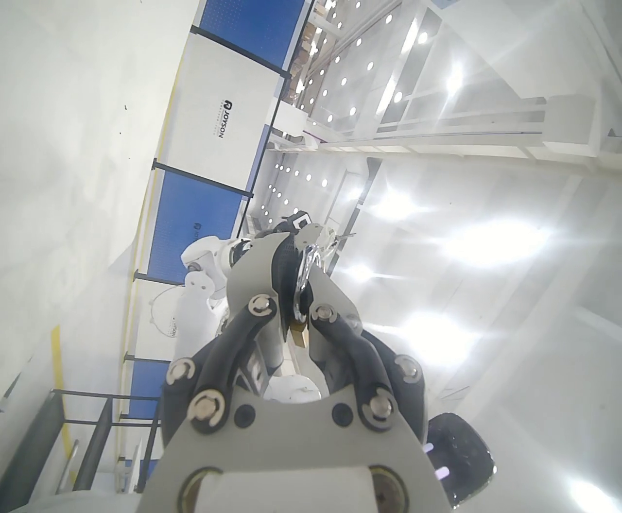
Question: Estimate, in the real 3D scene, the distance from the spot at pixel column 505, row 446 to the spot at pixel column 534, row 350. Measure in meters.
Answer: ~1.517 meters

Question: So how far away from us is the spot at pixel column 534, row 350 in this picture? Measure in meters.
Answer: ~3.238 meters

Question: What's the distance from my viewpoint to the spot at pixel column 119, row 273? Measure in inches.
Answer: ~99.1 inches

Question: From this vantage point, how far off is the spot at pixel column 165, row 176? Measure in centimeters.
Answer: ~268.1 centimeters

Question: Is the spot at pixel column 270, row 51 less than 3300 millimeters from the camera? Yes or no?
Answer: Yes

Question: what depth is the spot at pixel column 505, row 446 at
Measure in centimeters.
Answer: ~316.4 centimeters

